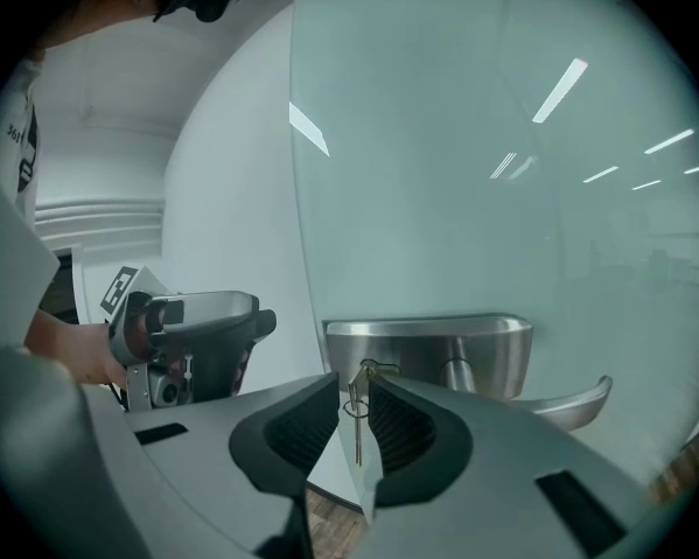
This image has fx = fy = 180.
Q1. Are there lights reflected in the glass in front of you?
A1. Yes, there are.

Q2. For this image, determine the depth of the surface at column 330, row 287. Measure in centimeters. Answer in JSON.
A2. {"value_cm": 16.8}

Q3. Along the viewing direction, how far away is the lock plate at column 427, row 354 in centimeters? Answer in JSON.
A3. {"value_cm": 12.4}

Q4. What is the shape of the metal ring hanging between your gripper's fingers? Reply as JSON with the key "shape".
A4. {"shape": "circular"}

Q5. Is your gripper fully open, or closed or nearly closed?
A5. Nearly closed

